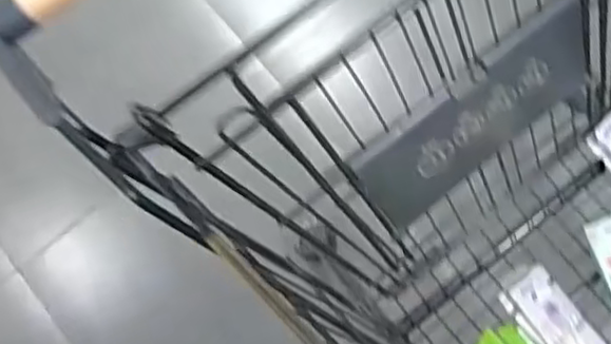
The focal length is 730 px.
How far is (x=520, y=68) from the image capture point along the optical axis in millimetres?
643

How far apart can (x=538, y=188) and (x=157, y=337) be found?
785 mm

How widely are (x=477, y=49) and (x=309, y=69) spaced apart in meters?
0.17

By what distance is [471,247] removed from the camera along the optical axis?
2.853 ft

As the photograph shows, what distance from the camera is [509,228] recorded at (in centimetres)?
86.1

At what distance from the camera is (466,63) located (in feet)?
2.00

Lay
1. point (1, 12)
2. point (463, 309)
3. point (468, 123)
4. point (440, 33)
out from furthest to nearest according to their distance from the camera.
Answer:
point (463, 309) > point (468, 123) > point (440, 33) > point (1, 12)

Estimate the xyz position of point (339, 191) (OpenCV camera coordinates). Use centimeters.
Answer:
(3.1, 1.7, 64.4)

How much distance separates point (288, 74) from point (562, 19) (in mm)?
276

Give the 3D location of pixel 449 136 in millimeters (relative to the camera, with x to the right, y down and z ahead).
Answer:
(131, -32, 656)

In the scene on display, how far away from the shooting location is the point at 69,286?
1.43 m

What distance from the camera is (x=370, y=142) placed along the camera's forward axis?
0.61 metres

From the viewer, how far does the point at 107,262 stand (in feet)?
4.64

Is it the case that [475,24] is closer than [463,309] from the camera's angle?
Yes

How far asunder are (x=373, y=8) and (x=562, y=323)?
421 millimetres

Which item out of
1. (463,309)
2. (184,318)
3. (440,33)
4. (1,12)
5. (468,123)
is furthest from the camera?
(184,318)

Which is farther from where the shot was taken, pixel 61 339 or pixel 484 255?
pixel 61 339

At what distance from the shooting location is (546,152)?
81.9 centimetres

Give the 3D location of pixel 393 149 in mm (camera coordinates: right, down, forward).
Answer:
(76, -20, 631)

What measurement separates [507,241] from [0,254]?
996 mm

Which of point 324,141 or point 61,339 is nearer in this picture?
point 324,141

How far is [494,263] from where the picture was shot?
0.86 meters

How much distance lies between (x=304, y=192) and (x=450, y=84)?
0.15 meters
